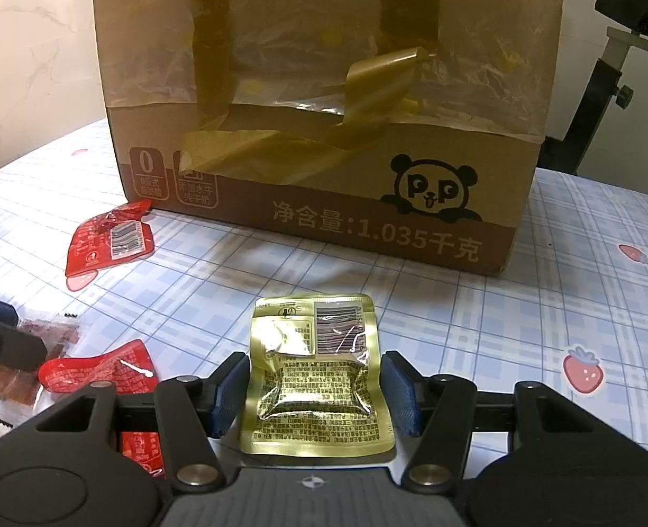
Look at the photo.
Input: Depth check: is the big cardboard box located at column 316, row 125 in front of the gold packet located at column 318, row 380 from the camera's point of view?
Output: No.
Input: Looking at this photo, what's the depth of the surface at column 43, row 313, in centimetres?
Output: 19 centimetres.
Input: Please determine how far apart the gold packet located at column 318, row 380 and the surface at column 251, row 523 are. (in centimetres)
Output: 10 centimetres.
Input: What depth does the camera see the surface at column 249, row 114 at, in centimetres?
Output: 21 centimetres.
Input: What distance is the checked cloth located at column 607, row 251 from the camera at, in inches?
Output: 10 inches.
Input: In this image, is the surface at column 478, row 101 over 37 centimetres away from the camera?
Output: No.
